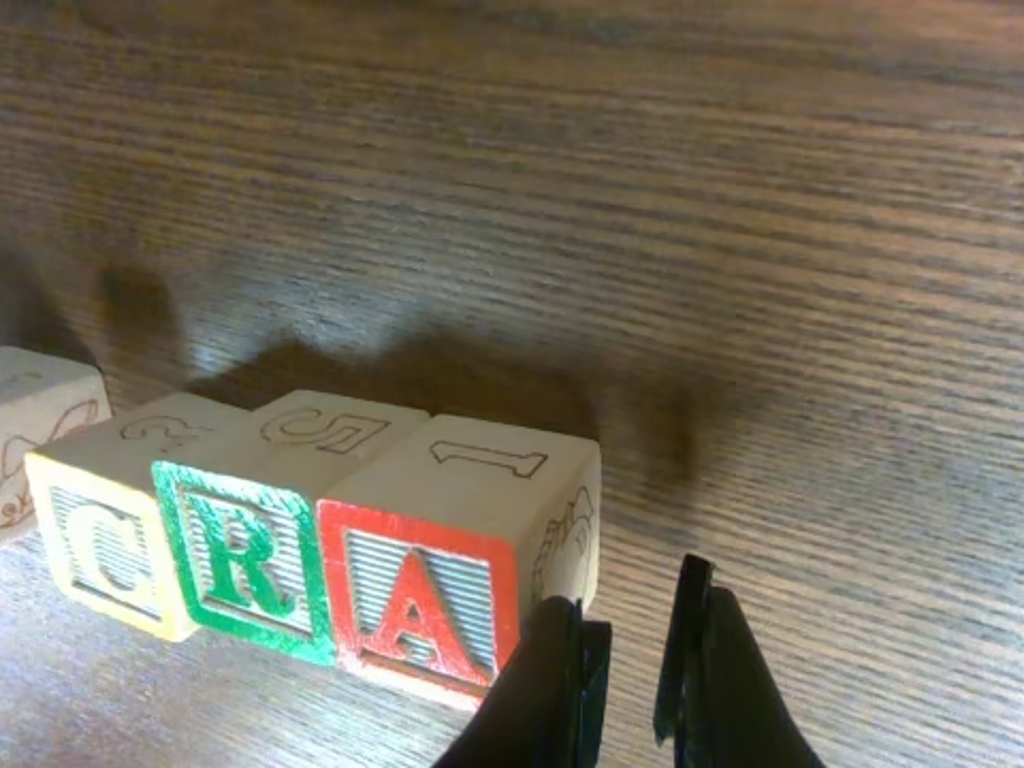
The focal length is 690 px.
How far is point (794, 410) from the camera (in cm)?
9.7
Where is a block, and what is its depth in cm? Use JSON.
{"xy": [9, 397], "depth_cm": 13.1}
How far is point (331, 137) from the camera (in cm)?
10.8
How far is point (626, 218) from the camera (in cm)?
9.6
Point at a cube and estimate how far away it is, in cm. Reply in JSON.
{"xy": [90, 470], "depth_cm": 11.0}
